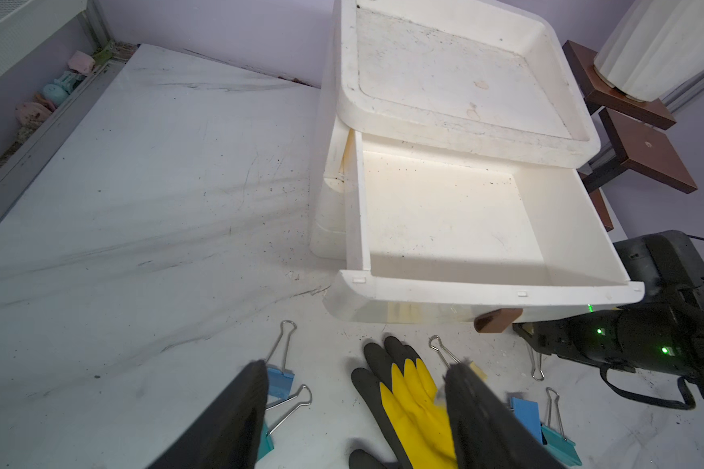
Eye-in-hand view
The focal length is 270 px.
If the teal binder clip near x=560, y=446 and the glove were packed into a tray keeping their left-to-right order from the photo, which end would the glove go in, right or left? left
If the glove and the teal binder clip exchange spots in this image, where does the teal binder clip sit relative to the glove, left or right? left
